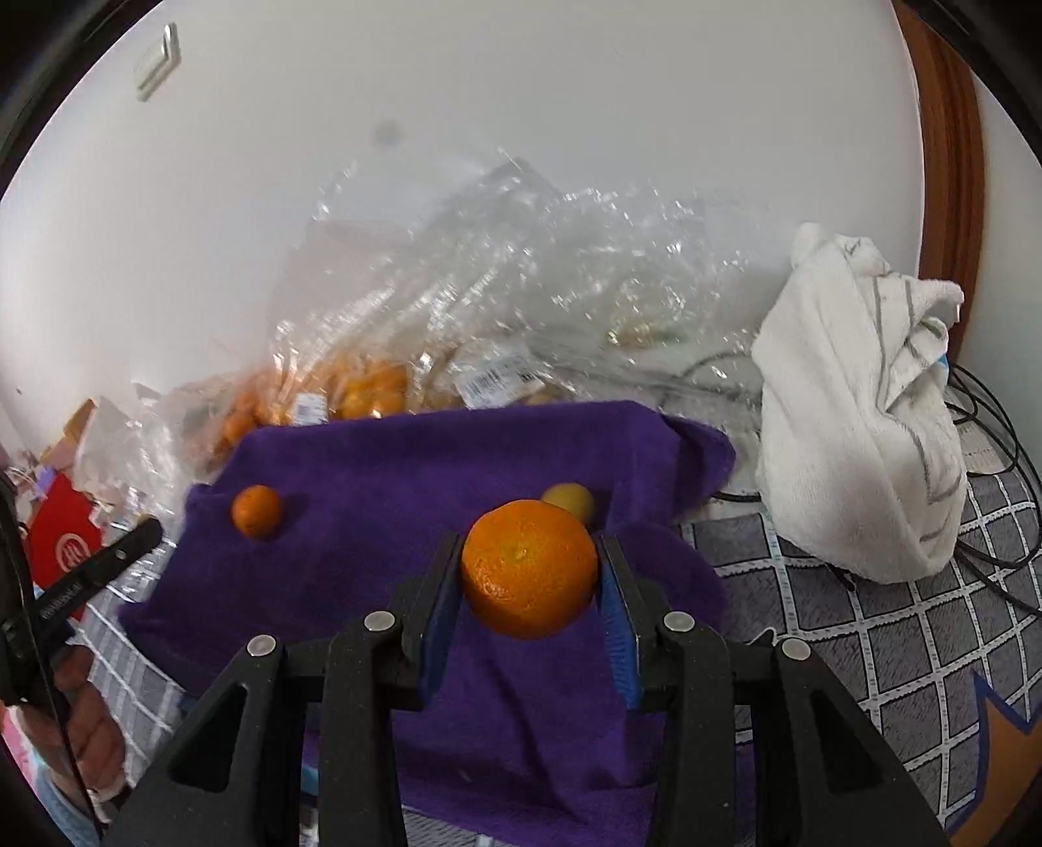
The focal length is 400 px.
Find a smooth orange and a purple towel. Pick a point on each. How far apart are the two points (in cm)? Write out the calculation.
Smooth orange: at (529, 559), depth ≈ 10.0 cm
Purple towel: at (526, 751), depth ≈ 12.5 cm
Difference across the image ≈ 9.2 cm
Depth difference = 12.5 - 10.0 = 2.5 cm
Total distance = √(difference across the image² + depth difference²) = √(9.2² + 2.5²) = 9.5 cm
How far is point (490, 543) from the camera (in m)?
0.105
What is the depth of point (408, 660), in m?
0.069
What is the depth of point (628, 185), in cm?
27.1
